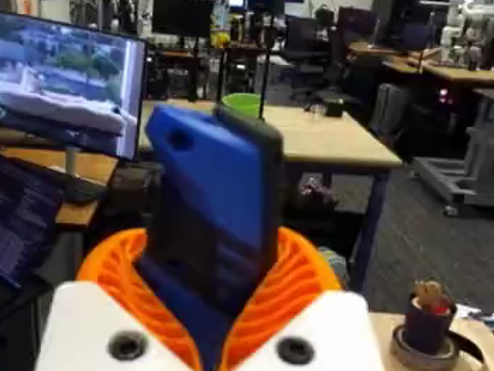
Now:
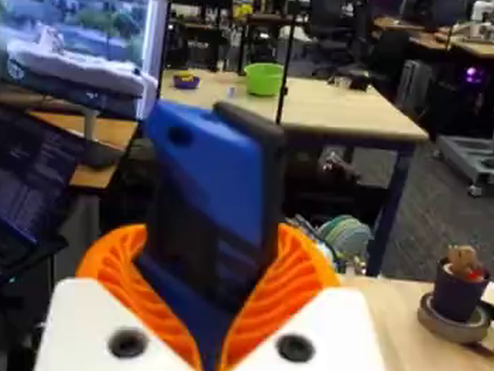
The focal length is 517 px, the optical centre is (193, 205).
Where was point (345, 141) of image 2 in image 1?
[322, 168]
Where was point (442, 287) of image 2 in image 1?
[412, 319]
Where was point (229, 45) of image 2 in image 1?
[208, 71]
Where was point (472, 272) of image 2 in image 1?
[438, 306]
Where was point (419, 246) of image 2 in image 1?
[399, 268]
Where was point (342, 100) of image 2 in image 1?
[318, 128]
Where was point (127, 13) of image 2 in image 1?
[106, 55]
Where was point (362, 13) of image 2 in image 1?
[336, 38]
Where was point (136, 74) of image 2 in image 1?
[115, 112]
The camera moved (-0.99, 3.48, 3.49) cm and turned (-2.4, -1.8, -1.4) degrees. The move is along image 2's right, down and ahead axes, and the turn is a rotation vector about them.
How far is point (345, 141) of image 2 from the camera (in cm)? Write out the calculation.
Match in image 1: (322, 168)
Lens distortion: small
With the camera's turn undone = (322, 168) rotated by (2.4, 1.8, 1.4) degrees = (341, 149)
Disparity in y = 149 − 141 = 8 px, too small to triangulate
Depth ≈ 235.4 cm
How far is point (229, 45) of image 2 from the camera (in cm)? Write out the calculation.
Match in image 1: (208, 71)
Lens distortion: small
With the camera's turn undone = (208, 71) rotated by (2.4, 1.8, 1.4) degrees = (228, 48)
Disparity in y = 48 − 45 = 3 px, too small to triangulate
Depth ≈ 551.1 cm
